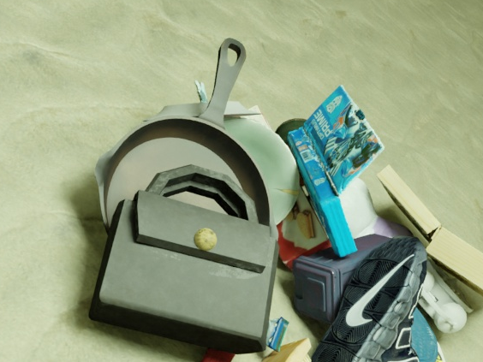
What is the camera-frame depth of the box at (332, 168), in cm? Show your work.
Opposite edges: (296, 128), (356, 251)
Real size across the line of sight ≈ 18.9 cm
Apparent size = √((356 − 296)² + (251 − 128)²) = 137 px
Focal length ≈ 790 px
Distance = focal length × real size ÷ apparent size = 790 × 18.9 ÷ 137 = 109.0 cm
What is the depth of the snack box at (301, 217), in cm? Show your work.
Opposite edges: (278, 125), (305, 255)
Real size across the line of sight ≈ 19.8 cm
Apparent size = √((305 − 278)² + (255 − 125)²) = 133 px
Distance = focal length × real size ÷ apparent size = 790 × 19.8 ÷ 133 = 117.6 cm
